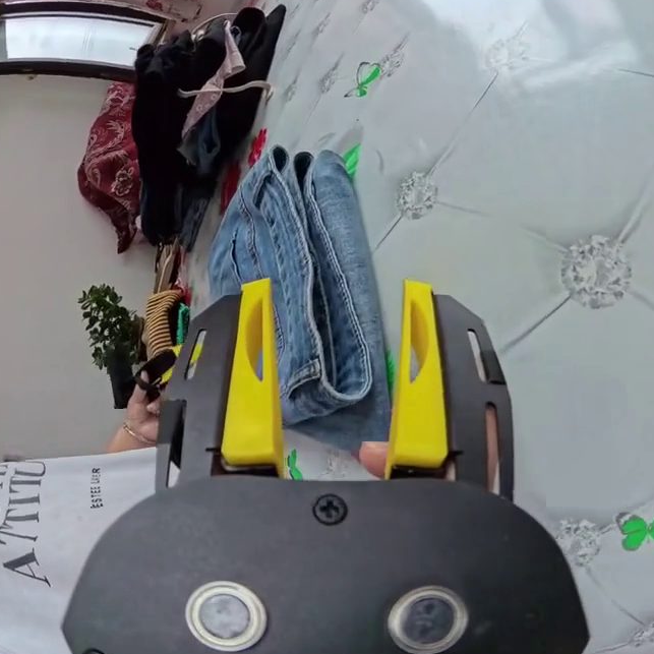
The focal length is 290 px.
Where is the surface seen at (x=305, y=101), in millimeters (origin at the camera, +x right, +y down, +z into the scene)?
(-32, -342, 350)

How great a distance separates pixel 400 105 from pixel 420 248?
0.464 feet

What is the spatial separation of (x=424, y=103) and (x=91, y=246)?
2.12 metres

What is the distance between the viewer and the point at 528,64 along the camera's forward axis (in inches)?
4.29

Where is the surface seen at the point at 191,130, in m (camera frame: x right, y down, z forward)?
(-0.308, -0.433, 0.503)

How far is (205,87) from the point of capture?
1.377 feet

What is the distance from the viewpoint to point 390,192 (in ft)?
0.74

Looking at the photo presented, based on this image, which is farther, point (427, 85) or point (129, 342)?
point (129, 342)

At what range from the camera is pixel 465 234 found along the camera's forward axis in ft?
0.56

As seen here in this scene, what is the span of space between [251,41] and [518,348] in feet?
2.64

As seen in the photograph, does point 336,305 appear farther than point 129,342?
No

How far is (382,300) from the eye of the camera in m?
0.24

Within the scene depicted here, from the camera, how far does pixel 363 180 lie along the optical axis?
251mm

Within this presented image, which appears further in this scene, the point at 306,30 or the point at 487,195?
the point at 306,30

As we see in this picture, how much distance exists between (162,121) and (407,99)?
0.58 metres

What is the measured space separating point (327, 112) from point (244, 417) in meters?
0.38

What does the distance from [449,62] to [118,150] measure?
69.89 inches

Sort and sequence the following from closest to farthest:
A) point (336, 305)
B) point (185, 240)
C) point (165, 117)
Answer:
point (336, 305) < point (165, 117) < point (185, 240)

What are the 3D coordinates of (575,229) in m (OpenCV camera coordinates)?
(0.136, -0.047, 0.115)

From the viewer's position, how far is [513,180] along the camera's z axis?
0.14 meters

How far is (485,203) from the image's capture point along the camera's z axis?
6.19 inches

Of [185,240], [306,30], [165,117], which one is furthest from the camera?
[185,240]

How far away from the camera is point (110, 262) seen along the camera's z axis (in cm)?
154.1
